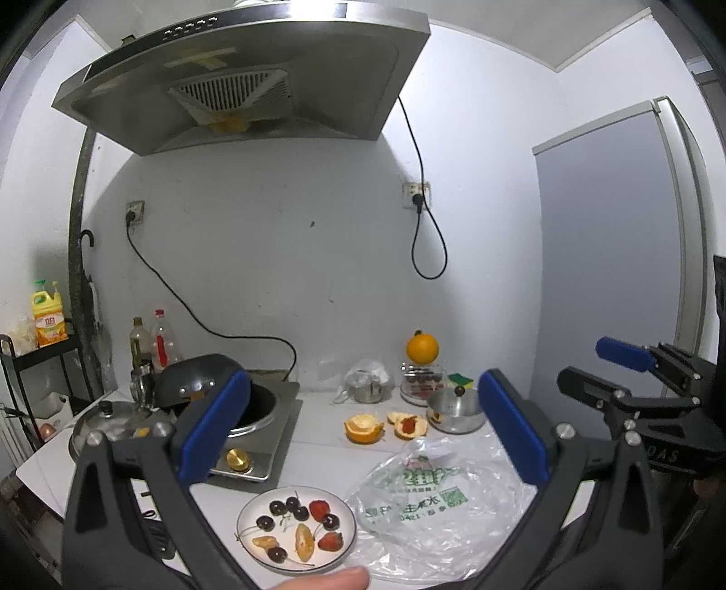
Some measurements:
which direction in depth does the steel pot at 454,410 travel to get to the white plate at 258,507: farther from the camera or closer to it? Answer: Closer
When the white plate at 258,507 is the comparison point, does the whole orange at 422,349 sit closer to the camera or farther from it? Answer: Farther
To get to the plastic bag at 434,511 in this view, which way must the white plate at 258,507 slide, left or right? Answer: Right
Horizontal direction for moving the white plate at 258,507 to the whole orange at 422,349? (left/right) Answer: Right
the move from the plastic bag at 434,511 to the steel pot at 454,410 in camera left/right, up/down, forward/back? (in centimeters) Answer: 10.1 cm right, 9.1 cm up and 25.0 cm forward
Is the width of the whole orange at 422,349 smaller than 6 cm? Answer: No
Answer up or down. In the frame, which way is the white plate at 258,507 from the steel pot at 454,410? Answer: Down
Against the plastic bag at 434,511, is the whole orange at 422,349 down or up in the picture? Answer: Up
